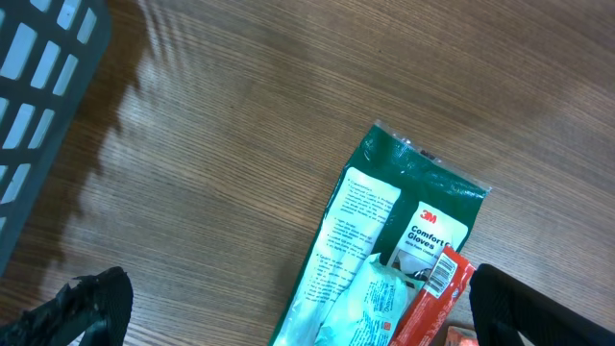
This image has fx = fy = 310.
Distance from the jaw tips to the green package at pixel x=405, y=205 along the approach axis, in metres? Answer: About 0.162 m.
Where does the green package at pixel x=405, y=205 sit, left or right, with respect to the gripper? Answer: Easy: right.
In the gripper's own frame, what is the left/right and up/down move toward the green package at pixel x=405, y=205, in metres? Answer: Go 0.084 m right and 0.072 m down.
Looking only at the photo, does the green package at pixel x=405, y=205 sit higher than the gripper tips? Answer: Yes.
